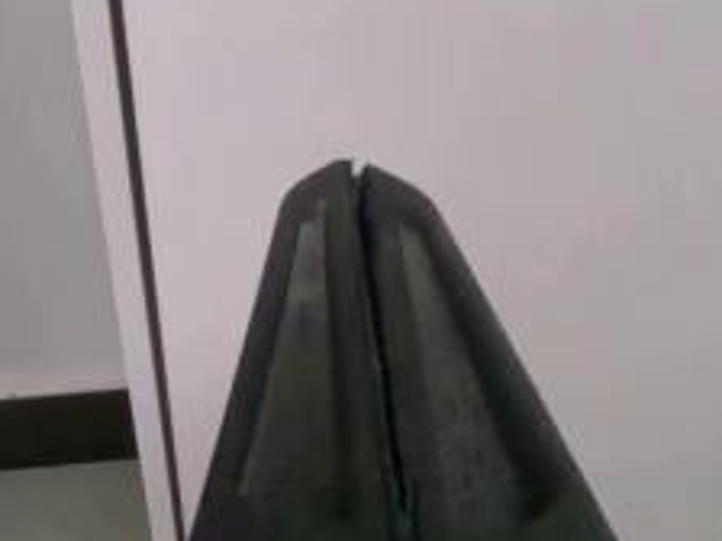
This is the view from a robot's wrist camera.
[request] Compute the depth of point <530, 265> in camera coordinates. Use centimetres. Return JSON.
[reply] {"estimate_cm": 32.0}
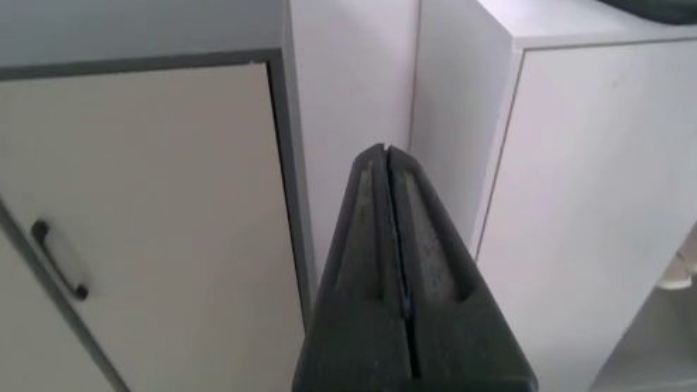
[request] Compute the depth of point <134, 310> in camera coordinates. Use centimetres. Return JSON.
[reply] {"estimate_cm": 45.0}
